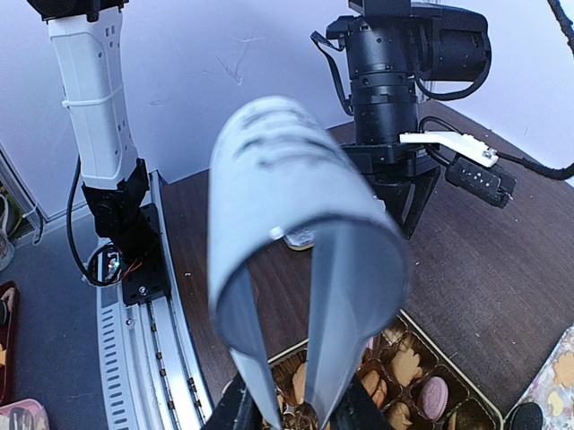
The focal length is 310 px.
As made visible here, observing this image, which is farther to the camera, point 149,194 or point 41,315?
point 149,194

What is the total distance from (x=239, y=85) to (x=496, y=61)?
56.6cm

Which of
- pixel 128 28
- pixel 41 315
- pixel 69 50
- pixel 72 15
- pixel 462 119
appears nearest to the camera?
pixel 72 15

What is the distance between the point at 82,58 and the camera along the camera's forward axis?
20.5 centimetres

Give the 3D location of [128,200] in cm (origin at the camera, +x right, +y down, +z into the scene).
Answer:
(-19.3, -1.5, 32.7)

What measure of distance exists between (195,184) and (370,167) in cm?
39.3

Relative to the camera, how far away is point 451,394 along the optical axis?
8.07 inches

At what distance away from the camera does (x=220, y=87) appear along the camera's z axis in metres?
0.543

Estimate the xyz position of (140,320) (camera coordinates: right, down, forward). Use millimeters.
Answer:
(-192, 136, 338)

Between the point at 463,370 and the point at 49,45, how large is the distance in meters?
0.750

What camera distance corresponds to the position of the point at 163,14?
41.8 centimetres

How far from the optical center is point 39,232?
0.483m

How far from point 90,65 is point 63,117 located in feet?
1.053

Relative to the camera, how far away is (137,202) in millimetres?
354

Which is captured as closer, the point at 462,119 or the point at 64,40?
the point at 64,40

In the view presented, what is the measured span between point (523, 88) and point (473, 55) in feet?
1.502

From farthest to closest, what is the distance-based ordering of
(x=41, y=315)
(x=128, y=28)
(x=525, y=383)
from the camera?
(x=128, y=28), (x=41, y=315), (x=525, y=383)

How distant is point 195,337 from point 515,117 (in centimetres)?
73.7

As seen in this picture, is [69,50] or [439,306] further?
[439,306]

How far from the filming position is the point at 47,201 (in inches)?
19.43

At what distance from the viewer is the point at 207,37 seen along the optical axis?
476 millimetres

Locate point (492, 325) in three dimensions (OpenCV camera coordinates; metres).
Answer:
(0.233, 0.130, 0.282)

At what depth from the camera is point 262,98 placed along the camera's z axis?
1.934ft
